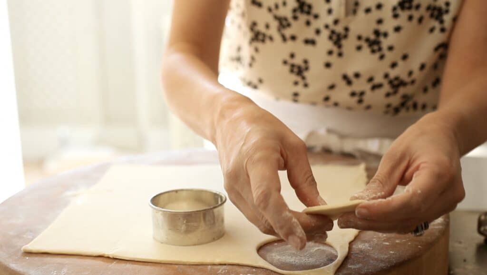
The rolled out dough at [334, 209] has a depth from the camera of 32.2 inches.
